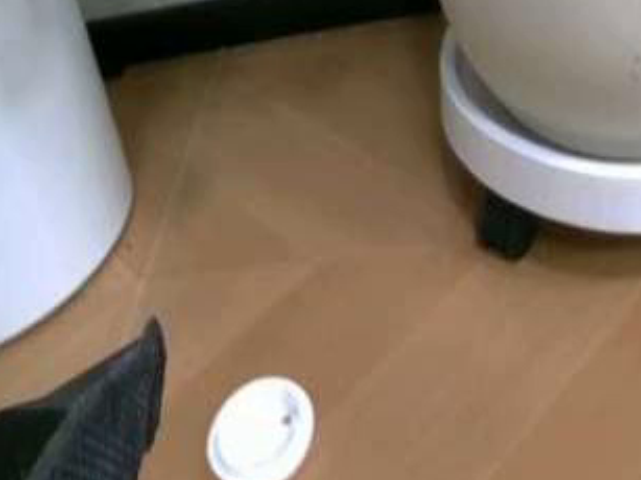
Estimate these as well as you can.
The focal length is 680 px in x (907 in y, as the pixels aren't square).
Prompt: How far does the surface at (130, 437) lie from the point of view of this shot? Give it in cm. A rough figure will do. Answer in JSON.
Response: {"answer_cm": 11}

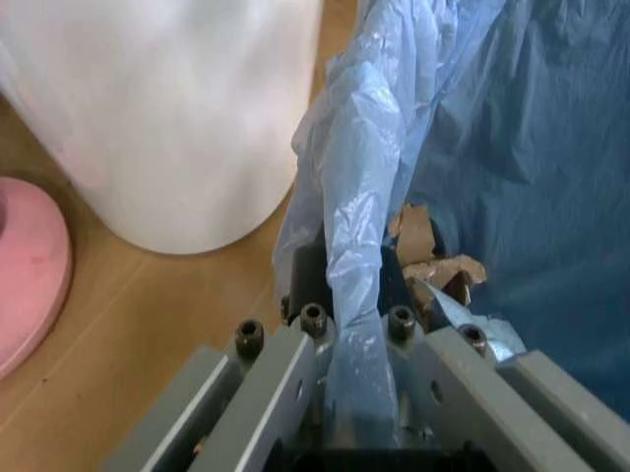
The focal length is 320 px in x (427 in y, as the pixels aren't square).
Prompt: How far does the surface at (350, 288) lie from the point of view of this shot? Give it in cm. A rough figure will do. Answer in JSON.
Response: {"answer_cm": 10}

